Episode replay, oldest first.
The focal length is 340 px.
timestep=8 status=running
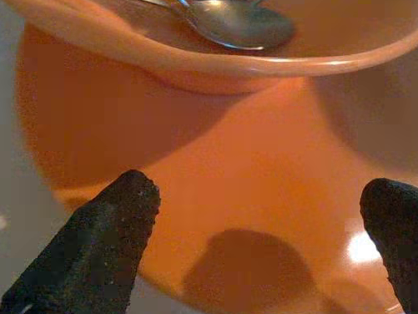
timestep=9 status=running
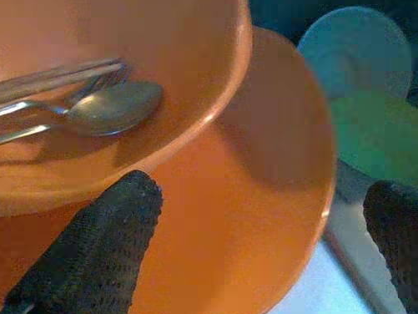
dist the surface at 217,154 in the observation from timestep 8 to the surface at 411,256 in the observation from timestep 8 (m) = 0.081
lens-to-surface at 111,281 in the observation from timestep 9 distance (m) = 0.070
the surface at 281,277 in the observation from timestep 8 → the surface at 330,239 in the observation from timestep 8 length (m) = 0.025
